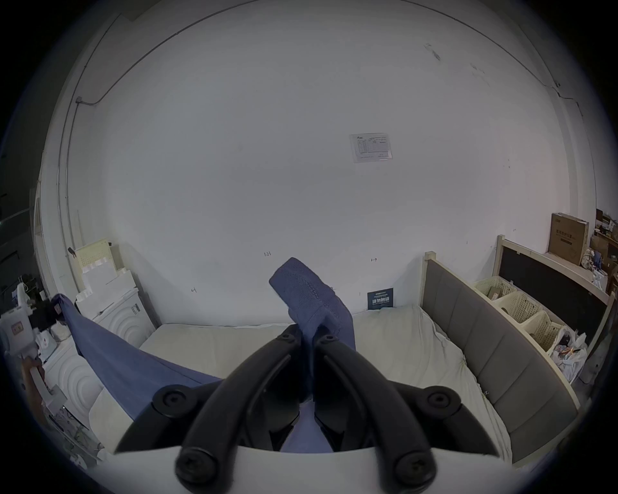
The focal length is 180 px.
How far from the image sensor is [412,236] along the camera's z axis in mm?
982

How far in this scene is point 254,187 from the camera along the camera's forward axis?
949mm

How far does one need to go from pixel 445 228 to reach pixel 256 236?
1177mm

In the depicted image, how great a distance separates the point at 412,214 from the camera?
3.111 ft

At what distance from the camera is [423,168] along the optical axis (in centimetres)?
87.1

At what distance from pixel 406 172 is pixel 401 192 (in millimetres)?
124

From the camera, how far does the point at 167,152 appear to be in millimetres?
890

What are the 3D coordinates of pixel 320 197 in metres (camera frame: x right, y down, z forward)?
(0.059, -0.263, 0.951)

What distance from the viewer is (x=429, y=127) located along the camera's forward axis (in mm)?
793

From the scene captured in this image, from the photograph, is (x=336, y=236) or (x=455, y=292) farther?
(x=336, y=236)

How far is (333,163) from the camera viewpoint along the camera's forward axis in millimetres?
898

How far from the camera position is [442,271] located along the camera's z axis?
781 mm

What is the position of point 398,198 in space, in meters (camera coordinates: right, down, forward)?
(0.502, -0.275, 0.930)

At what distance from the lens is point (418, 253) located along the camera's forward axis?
100.6cm

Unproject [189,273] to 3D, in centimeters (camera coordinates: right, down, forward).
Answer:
(-84.6, 18.3, 111.0)

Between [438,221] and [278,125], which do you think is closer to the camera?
[278,125]

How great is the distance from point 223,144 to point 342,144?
68.3cm

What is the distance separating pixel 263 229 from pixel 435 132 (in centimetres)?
121.5

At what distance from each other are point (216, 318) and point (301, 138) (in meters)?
1.33

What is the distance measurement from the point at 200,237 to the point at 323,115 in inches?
40.76

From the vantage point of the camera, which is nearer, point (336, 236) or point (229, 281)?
point (336, 236)
